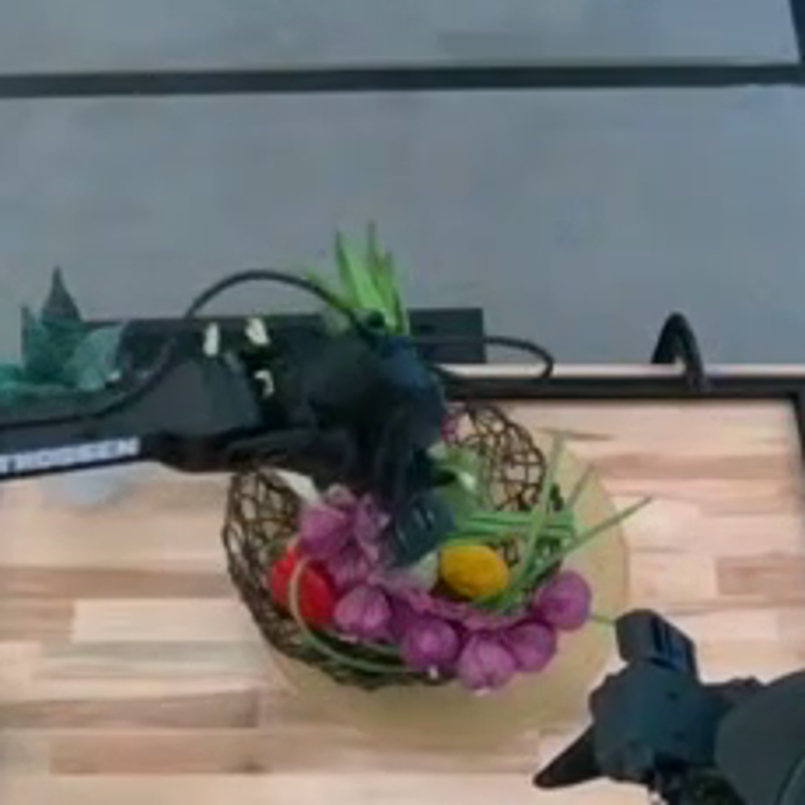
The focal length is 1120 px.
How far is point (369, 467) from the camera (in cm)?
85.0
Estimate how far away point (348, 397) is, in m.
0.764
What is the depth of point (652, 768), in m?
0.482
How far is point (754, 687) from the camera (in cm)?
52.1
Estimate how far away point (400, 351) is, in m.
0.780
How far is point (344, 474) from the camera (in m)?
0.841
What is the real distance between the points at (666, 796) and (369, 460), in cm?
42.8
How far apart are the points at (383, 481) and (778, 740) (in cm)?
48.4
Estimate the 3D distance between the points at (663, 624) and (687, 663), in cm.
2.5
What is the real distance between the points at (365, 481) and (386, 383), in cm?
12.4
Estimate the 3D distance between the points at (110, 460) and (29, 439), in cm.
5.5
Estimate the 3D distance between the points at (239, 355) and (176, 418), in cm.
7.5
